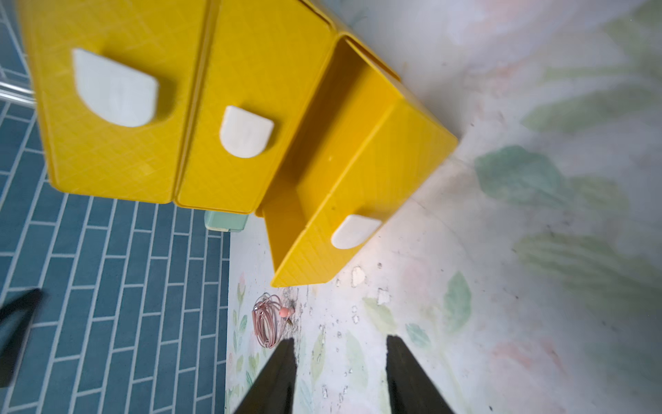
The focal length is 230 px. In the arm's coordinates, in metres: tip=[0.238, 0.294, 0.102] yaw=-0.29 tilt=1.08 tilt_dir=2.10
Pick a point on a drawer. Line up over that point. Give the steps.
Drawer: pixel (107, 160)
Going straight down, the gripper lands at: (455, 317)
Error right in the image ≈ -0.141 m
Error up in the image ≈ 0.098 m
Image right, in the arm's axes = (cos(yaw), sin(yaw)) = (cos(-0.29), sin(-0.29)) = (0.958, -0.286)
Image up, in the arm's axes = (-sin(yaw), cos(yaw)) = (0.286, 0.958)
Move = error right × image right + error up × image up = -0.141 × (0.958, -0.286) + 0.098 × (0.286, 0.958) = (-0.107, 0.134) m
New position = tip + move = (0.238, 0.294) + (-0.107, 0.134) = (0.131, 0.428) m
Length of the move = √((-0.107)² + 0.134²) = 0.171 m
Lined up before moving (within 0.02 m)? 0.171 ≥ 0.02, so no
